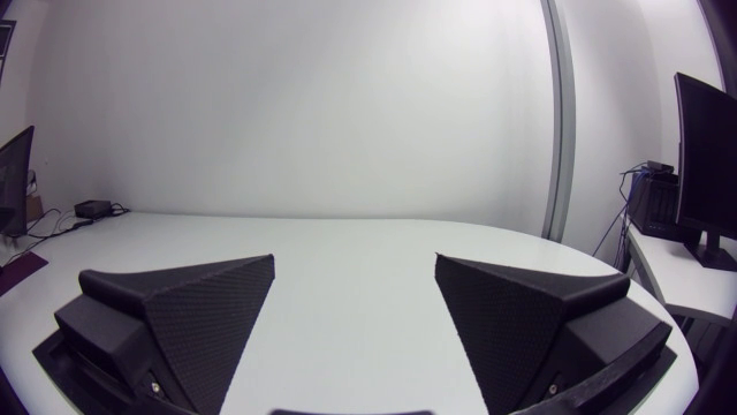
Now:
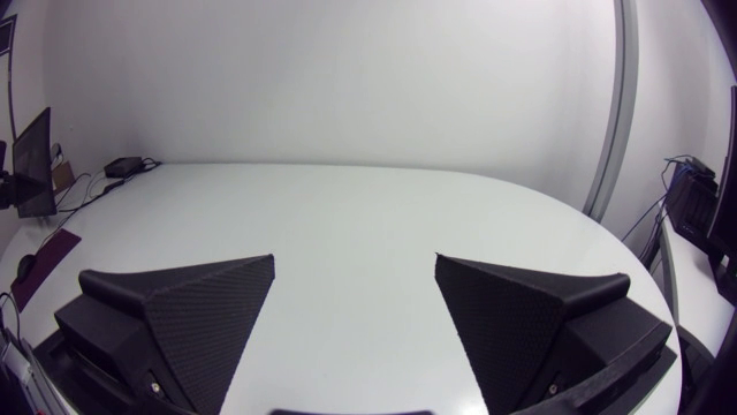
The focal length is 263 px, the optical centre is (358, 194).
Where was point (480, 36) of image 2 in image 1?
[428, 87]
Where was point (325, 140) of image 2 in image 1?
[287, 192]
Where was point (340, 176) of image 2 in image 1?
[301, 225]
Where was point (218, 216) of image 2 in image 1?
[184, 255]
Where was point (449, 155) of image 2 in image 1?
[405, 202]
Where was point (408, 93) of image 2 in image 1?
[363, 146]
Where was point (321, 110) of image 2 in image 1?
[284, 163]
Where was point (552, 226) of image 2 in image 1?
[510, 249]
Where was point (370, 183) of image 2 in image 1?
[329, 230]
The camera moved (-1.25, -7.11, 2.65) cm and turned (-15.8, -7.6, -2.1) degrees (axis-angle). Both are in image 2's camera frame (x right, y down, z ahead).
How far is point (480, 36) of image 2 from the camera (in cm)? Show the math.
Match in image 1: (428, 87)
Lens distortion: too large to triangulate
Depth ~ 54.7 cm
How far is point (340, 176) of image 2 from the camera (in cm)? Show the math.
Match in image 1: (301, 225)
Lens distortion: small
With the camera's turn undone = (301, 225) rotated by (15.8, 7.6, 2.1) degrees = (337, 151)
Disparity in y = 151 - 176 = -25 px
Pixels from centre = 151 - 194 = -43 px
Depth = (focal length * move down - pixels from centre * move ahead) / disparity = (263 * (-7.11) - (-43) * 2.65) / (-25) = (-1869.93 - (-113.95)) / (-25) = -1755.98 / (-25) = 70.2 cm
